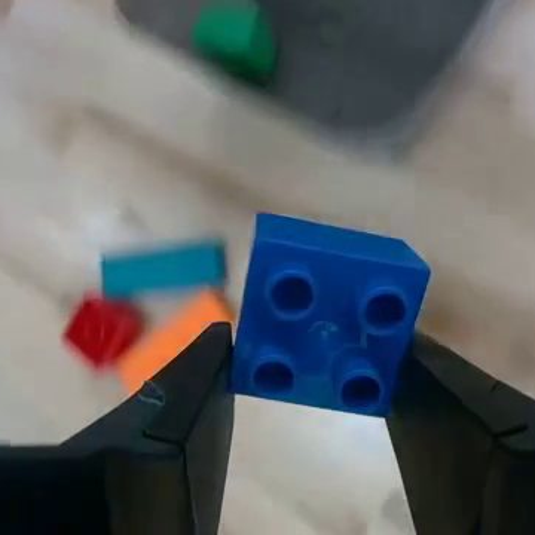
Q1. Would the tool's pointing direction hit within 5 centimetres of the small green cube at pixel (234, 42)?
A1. no

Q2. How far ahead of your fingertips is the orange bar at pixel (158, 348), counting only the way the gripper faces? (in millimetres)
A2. 134 millimetres

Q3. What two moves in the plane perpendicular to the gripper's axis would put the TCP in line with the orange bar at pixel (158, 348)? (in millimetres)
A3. left: 72 millimetres and down: 78 millimetres

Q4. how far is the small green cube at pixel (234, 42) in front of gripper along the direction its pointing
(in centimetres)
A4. 15.7 centimetres

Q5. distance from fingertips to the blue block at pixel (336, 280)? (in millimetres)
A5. 31 millimetres

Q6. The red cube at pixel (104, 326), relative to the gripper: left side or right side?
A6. left

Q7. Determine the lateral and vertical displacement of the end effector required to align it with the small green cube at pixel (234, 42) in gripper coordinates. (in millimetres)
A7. left: 28 millimetres and up: 75 millimetres

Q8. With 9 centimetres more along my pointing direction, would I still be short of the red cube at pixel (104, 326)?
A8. yes

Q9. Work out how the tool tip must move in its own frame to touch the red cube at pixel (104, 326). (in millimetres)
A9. left: 103 millimetres, down: 69 millimetres and forward: 143 millimetres

